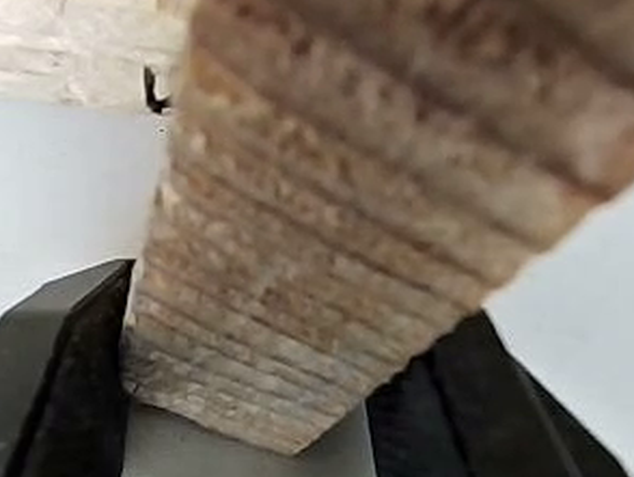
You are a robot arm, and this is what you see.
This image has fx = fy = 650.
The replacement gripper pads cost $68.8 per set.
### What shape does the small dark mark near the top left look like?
It looks like a small hook or a letter L.

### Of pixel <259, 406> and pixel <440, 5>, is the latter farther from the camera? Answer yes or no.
No.

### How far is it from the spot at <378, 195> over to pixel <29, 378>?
Pixel <29, 378> lies at a distance from the spot at <378, 195> of about 3.7 centimeters.

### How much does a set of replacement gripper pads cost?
$68.8 per set

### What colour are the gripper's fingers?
The gripper's fingers are black or dark grey.

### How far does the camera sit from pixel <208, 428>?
The camera's distance to pixel <208, 428> comes out to 8.9 centimeters.

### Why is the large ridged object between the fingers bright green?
It isn't green; the ridged object is brownish with tan and grey tones.

